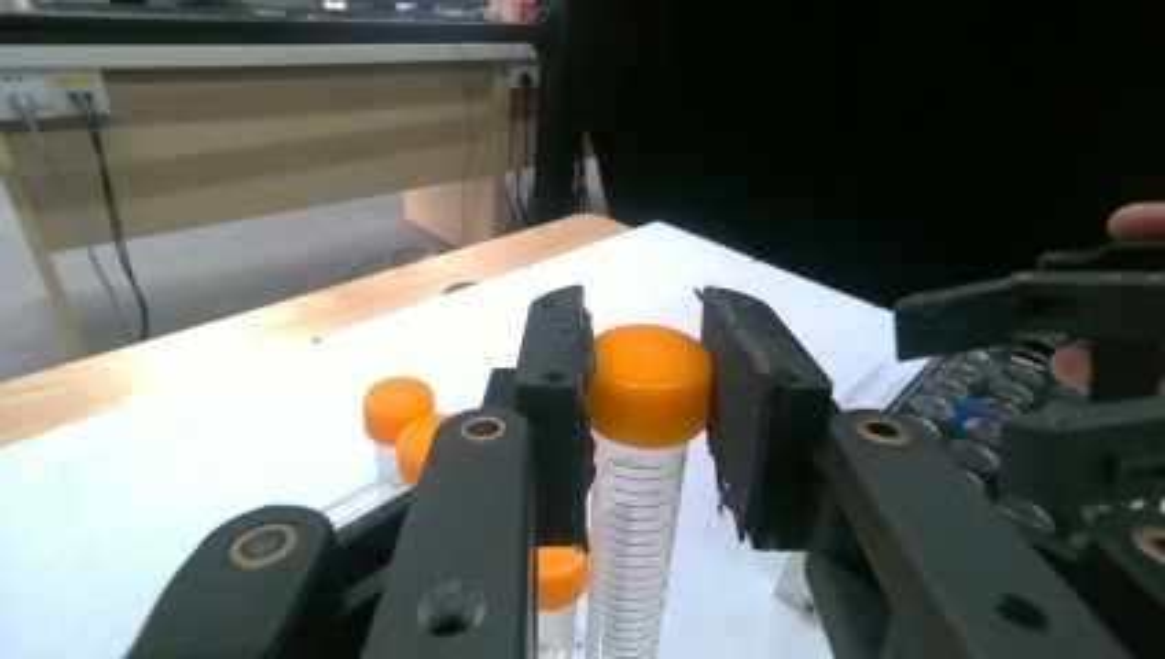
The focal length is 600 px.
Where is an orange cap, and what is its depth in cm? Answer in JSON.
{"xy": [399, 399], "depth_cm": 17.8}
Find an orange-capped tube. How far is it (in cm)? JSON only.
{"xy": [649, 388], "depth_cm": 9.4}
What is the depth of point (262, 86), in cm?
136.4
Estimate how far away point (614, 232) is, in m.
0.687
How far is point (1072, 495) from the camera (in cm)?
13.8
